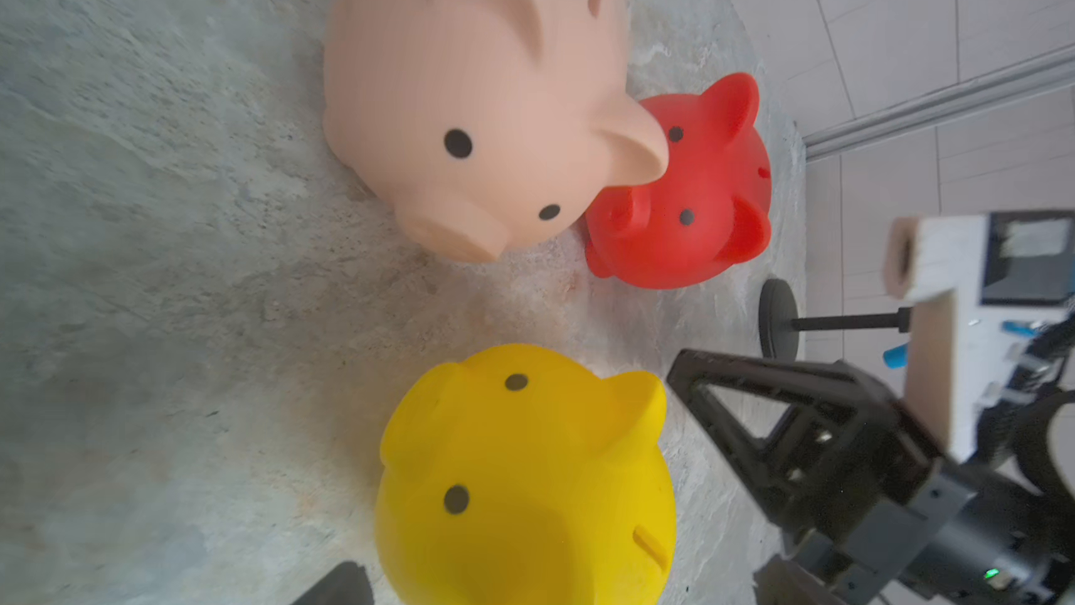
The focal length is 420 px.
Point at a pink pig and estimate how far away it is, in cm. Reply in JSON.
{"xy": [484, 119], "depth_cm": 11.7}
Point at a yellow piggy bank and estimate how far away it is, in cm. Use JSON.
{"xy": [526, 527], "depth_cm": 10.6}
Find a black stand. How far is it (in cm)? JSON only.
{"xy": [781, 328], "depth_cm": 51.9}
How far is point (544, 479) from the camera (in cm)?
11.0
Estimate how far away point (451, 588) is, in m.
0.108
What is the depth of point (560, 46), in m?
0.117
